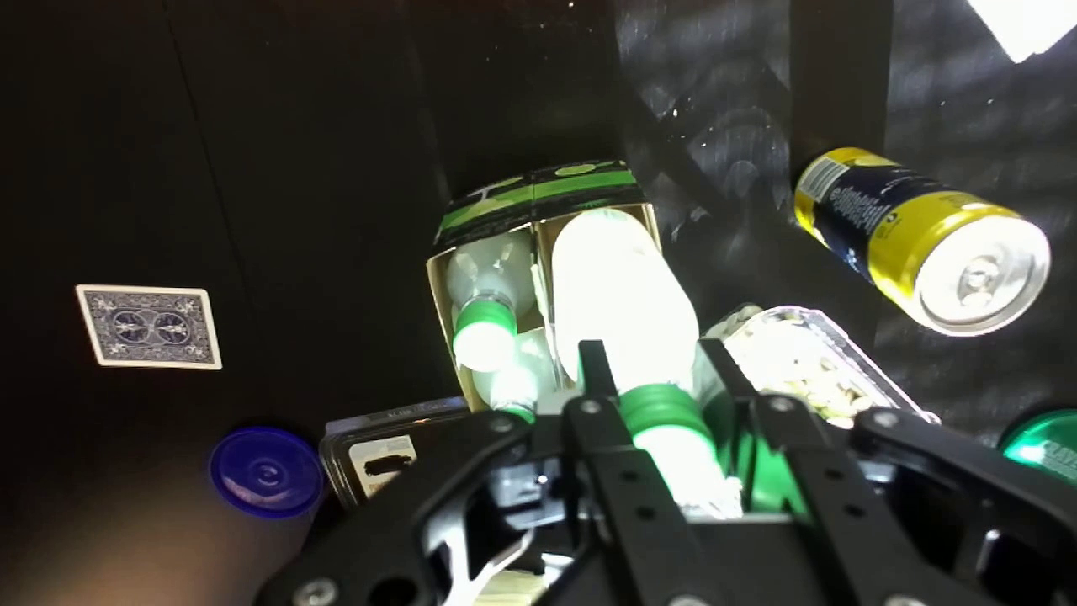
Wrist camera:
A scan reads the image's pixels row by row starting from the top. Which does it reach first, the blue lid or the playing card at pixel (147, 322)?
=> the playing card
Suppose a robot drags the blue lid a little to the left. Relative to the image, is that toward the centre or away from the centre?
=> away from the centre
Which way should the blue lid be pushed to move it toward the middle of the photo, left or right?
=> right
